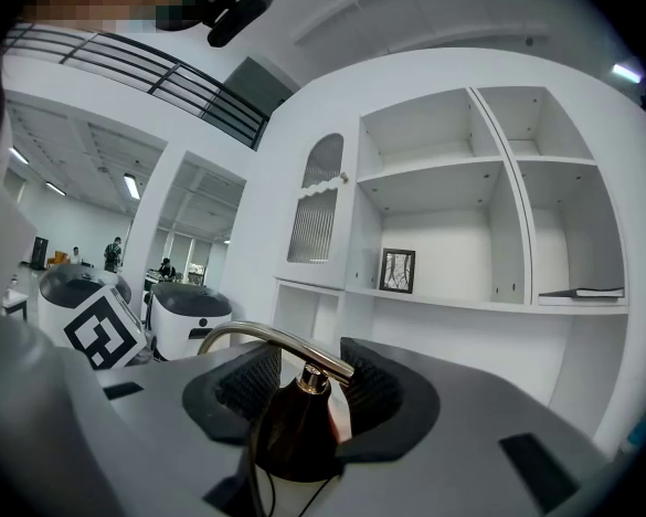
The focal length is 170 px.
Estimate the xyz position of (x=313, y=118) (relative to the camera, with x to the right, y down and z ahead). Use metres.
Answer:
(-0.077, -1.276, 1.253)

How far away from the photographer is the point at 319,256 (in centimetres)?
48.4

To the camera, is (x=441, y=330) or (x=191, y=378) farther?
(x=441, y=330)

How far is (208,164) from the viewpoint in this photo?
59.36 inches

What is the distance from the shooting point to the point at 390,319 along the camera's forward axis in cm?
55.6

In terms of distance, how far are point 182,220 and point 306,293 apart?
4.251 m

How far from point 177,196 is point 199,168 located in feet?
3.746

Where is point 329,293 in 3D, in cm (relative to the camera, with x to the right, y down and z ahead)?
(1.9, 9.6, 45.2)

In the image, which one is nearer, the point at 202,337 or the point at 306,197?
the point at 306,197

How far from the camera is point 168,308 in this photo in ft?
2.277

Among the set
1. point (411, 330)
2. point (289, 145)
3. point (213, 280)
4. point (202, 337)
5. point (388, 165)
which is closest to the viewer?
point (411, 330)

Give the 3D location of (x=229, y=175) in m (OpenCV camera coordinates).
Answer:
(-1.137, -1.022, 1.731)

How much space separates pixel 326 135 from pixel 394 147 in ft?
1.000

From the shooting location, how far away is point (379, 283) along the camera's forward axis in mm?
590

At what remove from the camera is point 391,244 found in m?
0.608

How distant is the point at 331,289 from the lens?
449 millimetres

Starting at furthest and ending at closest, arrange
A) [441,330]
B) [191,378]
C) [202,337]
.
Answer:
[202,337] > [441,330] > [191,378]

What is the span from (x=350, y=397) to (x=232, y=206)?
3.416 m

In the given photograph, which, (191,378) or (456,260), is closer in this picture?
(191,378)

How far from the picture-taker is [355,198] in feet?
1.497

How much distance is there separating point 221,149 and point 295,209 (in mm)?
1796

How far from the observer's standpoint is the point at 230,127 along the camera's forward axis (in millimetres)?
1799

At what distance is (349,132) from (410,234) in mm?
437
